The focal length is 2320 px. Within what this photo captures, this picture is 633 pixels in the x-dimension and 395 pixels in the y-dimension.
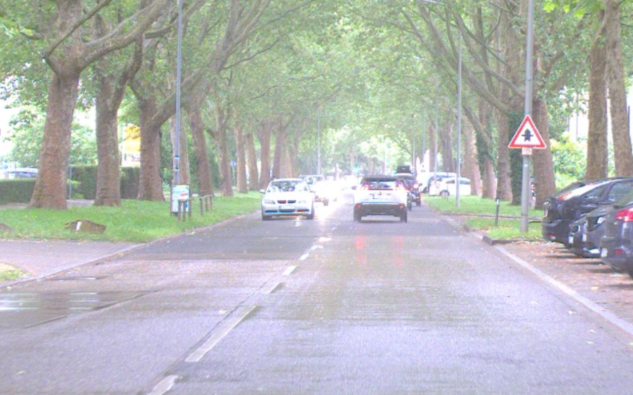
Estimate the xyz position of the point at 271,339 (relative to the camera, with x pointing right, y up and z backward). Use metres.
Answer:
(-0.43, -1.35, -22.23)

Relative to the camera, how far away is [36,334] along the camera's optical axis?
76.6 feet

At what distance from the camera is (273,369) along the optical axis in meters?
18.5

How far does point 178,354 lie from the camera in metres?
20.3

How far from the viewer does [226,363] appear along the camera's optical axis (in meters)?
19.5

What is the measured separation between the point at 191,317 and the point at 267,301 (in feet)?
10.2

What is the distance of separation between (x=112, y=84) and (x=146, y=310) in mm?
52957

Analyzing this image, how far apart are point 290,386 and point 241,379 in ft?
2.95

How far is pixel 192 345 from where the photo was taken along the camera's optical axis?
69.8 ft

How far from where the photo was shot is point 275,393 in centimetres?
1670

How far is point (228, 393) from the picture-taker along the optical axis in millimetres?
16481

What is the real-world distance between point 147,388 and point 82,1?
163 feet

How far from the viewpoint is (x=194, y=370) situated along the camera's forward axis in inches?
735

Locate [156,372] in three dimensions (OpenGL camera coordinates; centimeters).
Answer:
(-127, -139, -1857)

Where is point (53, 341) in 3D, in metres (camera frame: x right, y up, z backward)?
(-2.50, -1.36, -22.19)

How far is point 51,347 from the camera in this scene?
21.2m
